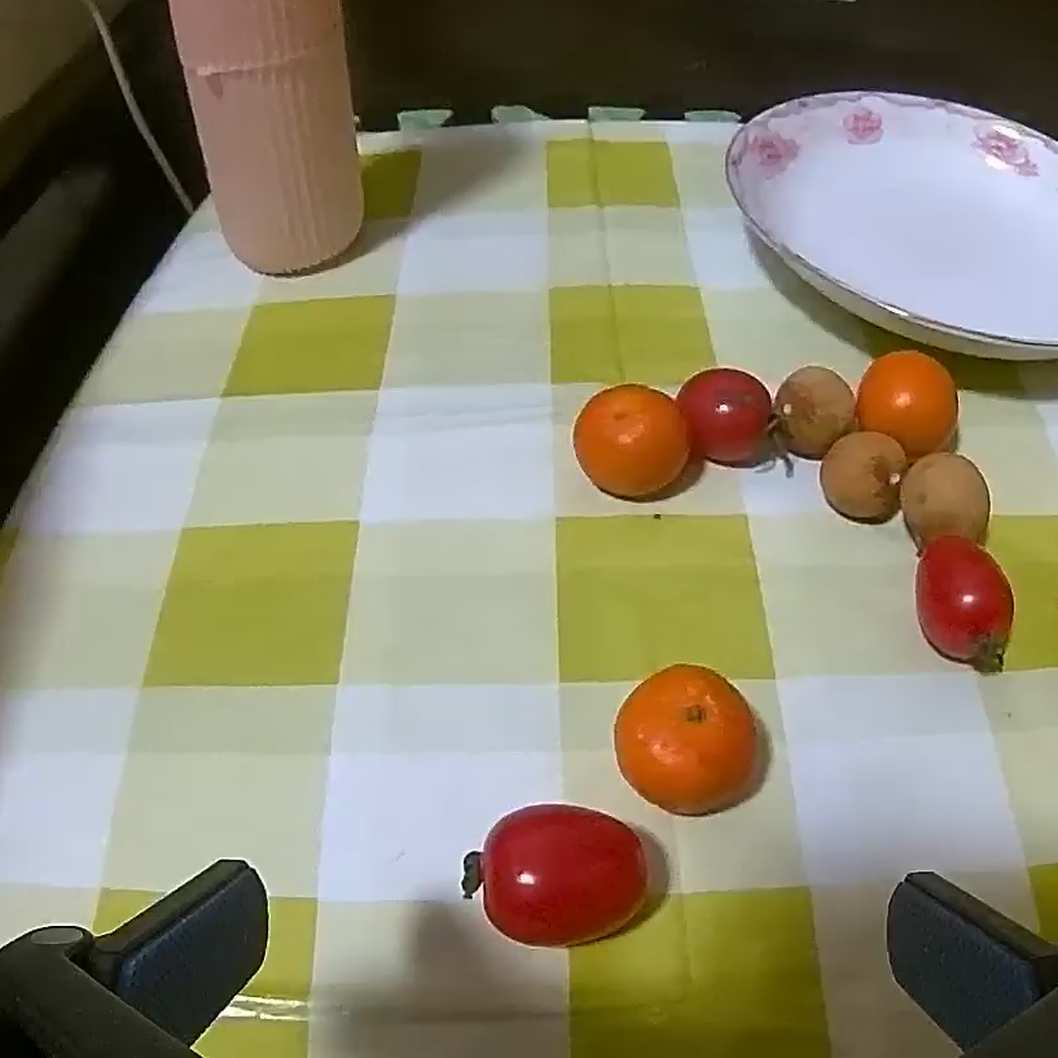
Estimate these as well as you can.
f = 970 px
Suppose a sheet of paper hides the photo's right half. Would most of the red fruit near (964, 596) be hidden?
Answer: yes
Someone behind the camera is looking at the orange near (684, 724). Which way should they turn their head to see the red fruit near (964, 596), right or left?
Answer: right
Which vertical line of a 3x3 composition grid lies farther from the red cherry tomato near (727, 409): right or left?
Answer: left
